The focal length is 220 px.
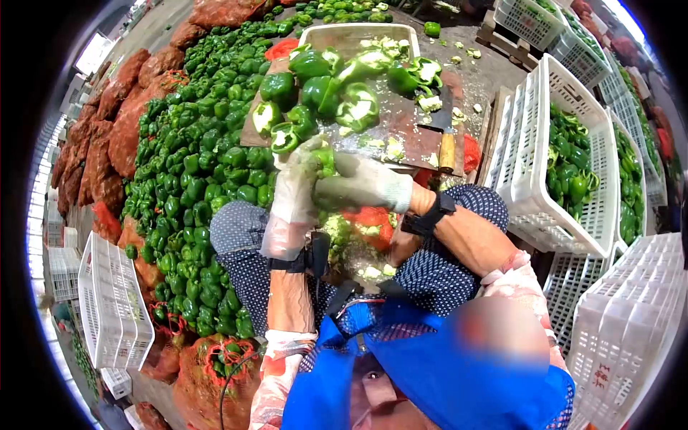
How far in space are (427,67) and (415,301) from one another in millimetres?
508

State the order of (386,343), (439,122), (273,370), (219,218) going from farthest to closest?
(439,122), (219,218), (273,370), (386,343)

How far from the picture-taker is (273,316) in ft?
0.930

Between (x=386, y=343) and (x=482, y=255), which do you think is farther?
(x=482, y=255)

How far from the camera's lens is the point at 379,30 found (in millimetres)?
512

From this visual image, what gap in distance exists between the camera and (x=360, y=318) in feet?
1.109

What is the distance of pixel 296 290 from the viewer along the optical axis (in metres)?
0.301

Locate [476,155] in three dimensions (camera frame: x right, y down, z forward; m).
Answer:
(0.397, -0.237, 0.680)

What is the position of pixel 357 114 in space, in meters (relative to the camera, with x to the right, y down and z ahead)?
(-0.013, -0.221, 0.414)

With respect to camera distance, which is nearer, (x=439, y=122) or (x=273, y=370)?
(x=273, y=370)

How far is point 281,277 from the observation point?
28.9cm

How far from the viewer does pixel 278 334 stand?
0.912ft

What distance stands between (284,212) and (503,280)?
30.6 cm

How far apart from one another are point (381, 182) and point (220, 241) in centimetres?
28.2

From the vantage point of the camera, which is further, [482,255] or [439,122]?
[439,122]

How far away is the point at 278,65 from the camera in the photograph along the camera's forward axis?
467 mm

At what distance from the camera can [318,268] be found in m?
0.336

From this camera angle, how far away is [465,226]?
0.870ft

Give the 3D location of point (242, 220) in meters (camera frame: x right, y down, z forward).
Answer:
(-0.202, -0.002, 0.331)

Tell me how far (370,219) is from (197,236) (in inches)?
25.06

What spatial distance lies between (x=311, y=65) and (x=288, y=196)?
32.1cm

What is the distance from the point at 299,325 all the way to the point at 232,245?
172 mm

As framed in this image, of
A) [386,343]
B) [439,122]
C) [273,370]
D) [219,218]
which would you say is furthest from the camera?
[439,122]
